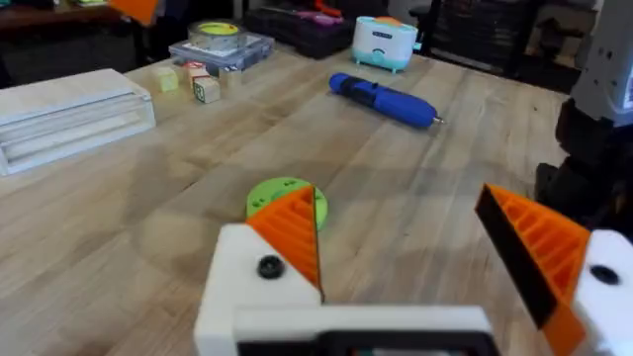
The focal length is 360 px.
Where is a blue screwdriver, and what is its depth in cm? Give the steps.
Location: (384, 99)
Opposite edges: (380, 114), (390, 88)
Span in the image = sqrt((390 - 380)^2 + (114 - 88)^2) = 28 px
Physical span: about 4.6 cm
Depth = focal length * physical span / span in the image = 360 * 4.6 / 28 = 59.1 cm
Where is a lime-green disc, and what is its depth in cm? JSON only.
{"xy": [269, 190], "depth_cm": 40.7}
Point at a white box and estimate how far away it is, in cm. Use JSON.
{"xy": [68, 113], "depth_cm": 45.0}
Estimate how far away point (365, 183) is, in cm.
47.1
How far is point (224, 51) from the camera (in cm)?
69.0
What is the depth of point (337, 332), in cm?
12.2
